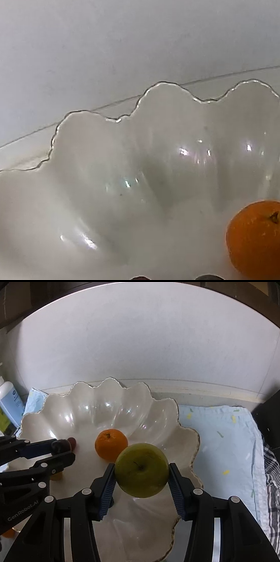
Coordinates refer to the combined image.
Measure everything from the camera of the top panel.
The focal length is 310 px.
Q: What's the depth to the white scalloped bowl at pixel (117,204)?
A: Looks like 0.192 m.
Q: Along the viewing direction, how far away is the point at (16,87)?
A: The camera is 0.186 m from the point at (16,87).
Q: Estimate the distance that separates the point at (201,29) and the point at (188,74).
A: My estimate is 0.036 m.
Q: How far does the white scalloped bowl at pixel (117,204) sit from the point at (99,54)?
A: Around 0.096 m.
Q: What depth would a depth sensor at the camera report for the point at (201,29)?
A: 0.206 m.
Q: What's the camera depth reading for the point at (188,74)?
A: That's 0.226 m.
